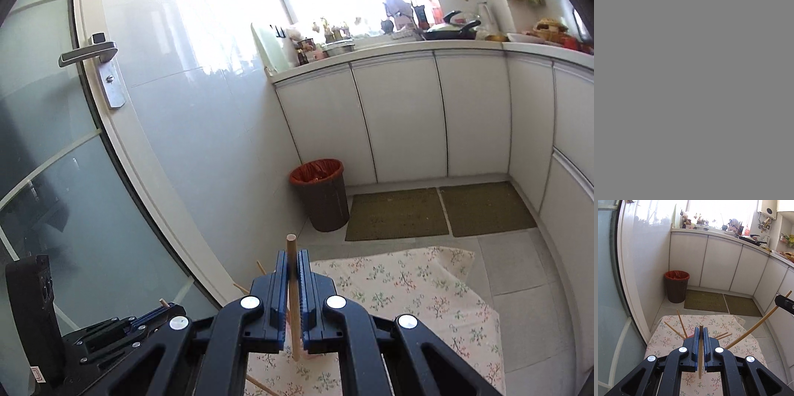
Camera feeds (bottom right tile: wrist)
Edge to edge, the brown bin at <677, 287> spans 221 millimetres.
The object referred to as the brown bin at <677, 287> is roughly 375 millimetres long.
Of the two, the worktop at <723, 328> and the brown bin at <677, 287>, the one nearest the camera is the worktop.
